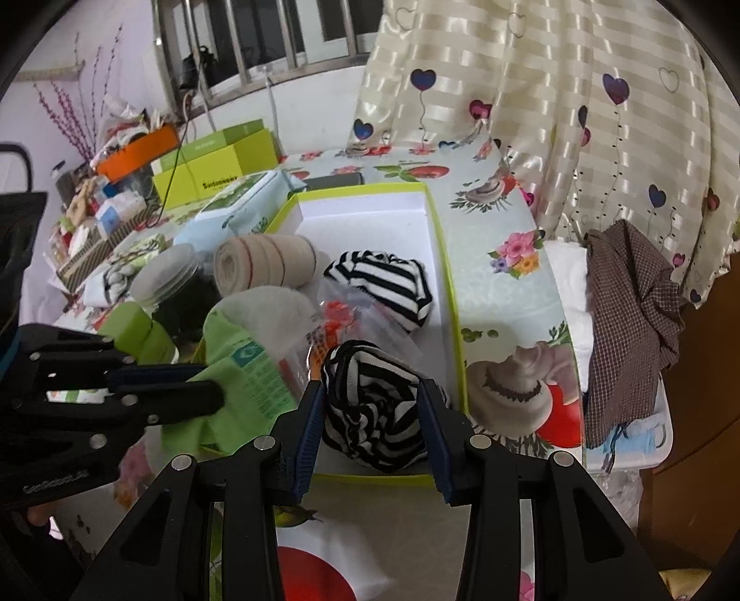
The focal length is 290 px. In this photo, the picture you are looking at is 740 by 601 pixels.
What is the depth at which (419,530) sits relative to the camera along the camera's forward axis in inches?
4.08

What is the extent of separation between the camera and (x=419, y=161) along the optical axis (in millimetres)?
451

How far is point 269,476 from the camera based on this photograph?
6.5 centimetres

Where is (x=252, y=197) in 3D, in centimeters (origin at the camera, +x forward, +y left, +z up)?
(25.0, 11.6, 11.7)

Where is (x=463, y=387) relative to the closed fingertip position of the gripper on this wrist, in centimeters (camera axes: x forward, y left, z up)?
(-0.7, -4.2, 0.3)

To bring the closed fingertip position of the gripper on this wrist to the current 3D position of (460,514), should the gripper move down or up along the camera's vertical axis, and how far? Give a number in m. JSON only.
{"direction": "down", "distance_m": 0.059}

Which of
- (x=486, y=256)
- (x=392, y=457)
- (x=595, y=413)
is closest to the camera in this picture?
(x=392, y=457)

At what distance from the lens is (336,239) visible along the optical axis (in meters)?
0.28

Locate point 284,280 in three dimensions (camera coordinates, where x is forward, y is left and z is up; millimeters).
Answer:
(194, 60, 24)

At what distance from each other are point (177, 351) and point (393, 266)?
0.600 feet

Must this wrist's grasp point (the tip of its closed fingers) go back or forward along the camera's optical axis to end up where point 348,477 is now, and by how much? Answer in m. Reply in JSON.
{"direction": "back", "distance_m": 0.022}

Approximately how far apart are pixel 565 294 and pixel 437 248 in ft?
1.07

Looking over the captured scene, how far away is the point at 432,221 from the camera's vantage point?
0.24 m

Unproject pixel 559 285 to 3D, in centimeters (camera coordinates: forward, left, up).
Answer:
(40.1, -32.0, 5.0)

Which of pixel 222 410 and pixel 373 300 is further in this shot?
pixel 373 300

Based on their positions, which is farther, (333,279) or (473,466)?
(333,279)

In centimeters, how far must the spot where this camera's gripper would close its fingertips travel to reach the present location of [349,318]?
4.1

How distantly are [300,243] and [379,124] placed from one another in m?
0.41

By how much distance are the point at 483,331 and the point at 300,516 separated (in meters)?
0.16

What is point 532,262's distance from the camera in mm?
194

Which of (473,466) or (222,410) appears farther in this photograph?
(222,410)

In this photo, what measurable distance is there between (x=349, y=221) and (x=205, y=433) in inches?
9.98

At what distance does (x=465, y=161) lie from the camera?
39.1 cm

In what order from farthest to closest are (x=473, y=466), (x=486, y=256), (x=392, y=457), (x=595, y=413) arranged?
1. (x=595, y=413)
2. (x=486, y=256)
3. (x=392, y=457)
4. (x=473, y=466)

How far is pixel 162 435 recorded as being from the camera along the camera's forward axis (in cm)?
10.5

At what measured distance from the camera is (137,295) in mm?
170

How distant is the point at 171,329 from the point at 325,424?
170mm
